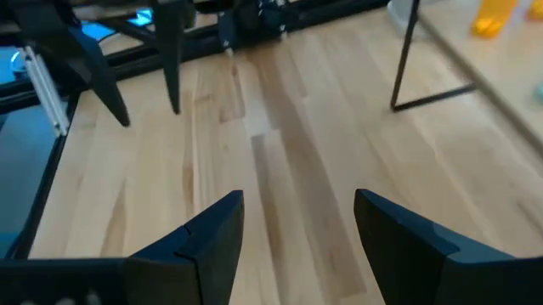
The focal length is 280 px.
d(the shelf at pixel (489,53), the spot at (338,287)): 247 mm.
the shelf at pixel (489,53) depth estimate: 214 mm.
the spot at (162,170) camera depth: 399 mm.
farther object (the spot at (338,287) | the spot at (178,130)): The spot at (178,130).
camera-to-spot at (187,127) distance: 435 mm.
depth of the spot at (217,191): 362 mm.
